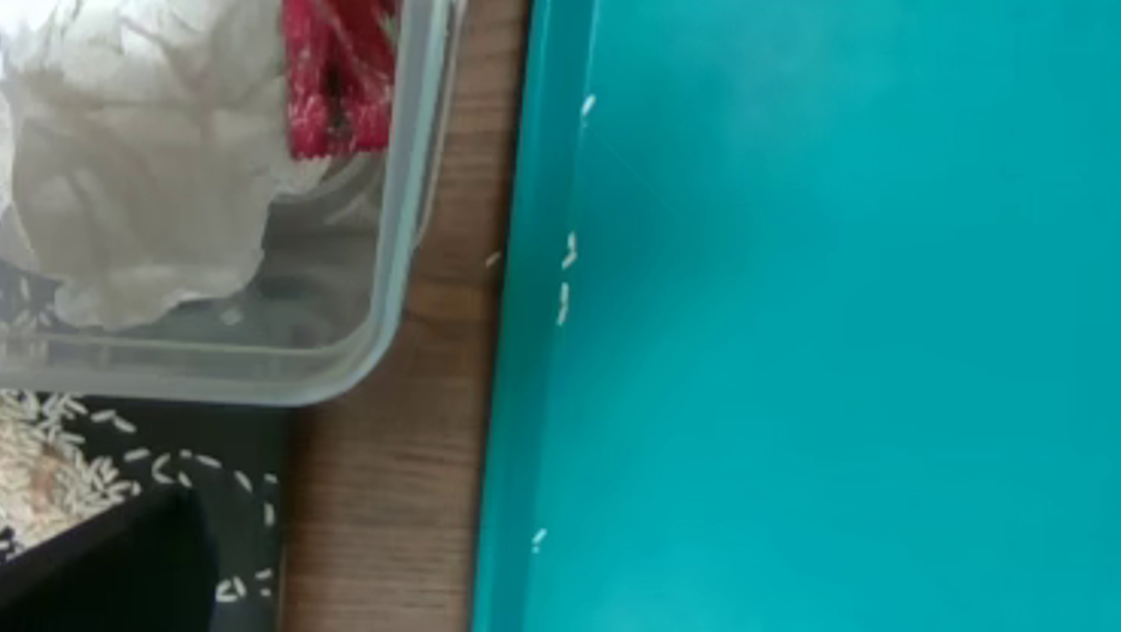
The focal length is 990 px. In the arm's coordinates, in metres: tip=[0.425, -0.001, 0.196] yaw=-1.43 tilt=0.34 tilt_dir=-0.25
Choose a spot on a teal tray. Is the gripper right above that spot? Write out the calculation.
Teal tray: at (1022, 98)
Where the gripper would land: (594, 211)
Error right in the picture ≈ 0.130 m
Error up in the picture ≈ 0.033 m
Picture right, in the arm's axes = (cos(yaw), sin(yaw)) = (cos(-1.43), sin(-1.43)) = (0.140, -0.990)
Picture up, in the arm's axes = (-sin(yaw), cos(yaw)) = (0.990, 0.140)
Move = error right × picture right + error up × picture up = 0.130 × (0.140, -0.990) + 0.033 × (0.990, 0.140) = (0.051, -0.124) m
Goal = tip + move = (0.425, -0.001) + (0.051, -0.124) = (0.476, -0.125) m
Length of the move = √(0.051² + (-0.124)²) = 0.134 m
Lined up (within 0.02 m)? 0.134 ≥ 0.02, so no
